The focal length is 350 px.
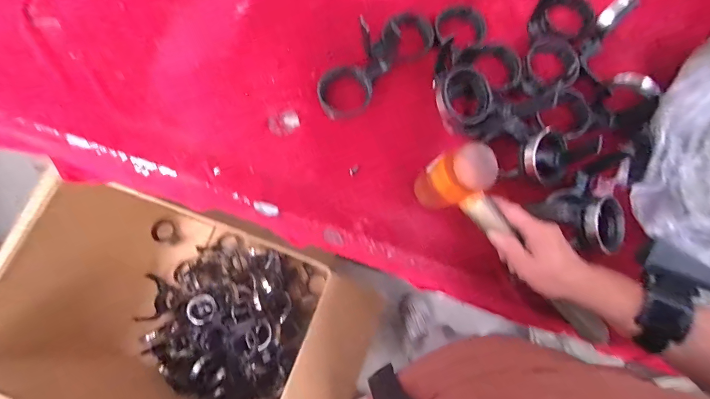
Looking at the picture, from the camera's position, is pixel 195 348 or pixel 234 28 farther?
pixel 195 348

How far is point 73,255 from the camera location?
0.94m

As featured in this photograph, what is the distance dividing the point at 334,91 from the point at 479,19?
232mm

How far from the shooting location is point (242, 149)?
0.47m

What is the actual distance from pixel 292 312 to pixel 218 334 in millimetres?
202

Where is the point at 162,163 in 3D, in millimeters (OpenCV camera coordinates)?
(-252, -46, 456)

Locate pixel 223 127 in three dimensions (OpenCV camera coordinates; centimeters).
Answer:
(-17.6, -9.7, 46.7)

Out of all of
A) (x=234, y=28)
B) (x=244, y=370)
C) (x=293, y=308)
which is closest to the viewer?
(x=234, y=28)

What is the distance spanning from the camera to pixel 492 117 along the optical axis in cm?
44.5

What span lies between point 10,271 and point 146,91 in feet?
2.27

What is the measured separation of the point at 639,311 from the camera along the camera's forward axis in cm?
31.7

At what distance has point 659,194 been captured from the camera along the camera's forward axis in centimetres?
43.9

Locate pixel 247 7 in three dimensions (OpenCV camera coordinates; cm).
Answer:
(-15.7, -27.9, 50.9)

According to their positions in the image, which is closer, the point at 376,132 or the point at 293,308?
the point at 376,132

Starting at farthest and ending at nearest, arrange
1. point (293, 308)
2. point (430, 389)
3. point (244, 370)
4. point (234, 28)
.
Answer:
1. point (293, 308)
2. point (244, 370)
3. point (234, 28)
4. point (430, 389)

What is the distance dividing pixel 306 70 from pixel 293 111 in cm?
6.4

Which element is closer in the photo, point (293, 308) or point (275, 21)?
point (275, 21)

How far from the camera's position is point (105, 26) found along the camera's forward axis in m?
0.50

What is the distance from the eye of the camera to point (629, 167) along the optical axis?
1.480 feet

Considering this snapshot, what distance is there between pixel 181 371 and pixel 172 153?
0.81m

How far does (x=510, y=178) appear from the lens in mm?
440

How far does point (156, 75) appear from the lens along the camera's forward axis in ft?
1.58

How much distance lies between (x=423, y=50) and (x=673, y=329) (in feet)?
1.34
